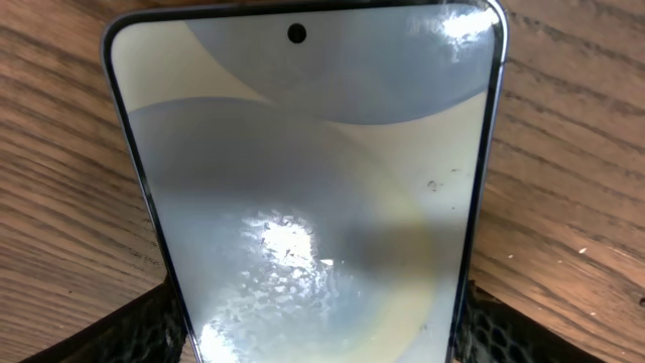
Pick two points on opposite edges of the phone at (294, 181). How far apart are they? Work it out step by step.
Actual span ≈ 7.8 cm
Edge pixels: (140, 182), (482, 180)
Span in the image = sqrt((482 - 140)^2 + (182 - 180)^2) = 342 px
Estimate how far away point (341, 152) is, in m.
0.07
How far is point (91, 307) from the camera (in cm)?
10.1
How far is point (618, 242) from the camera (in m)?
0.09
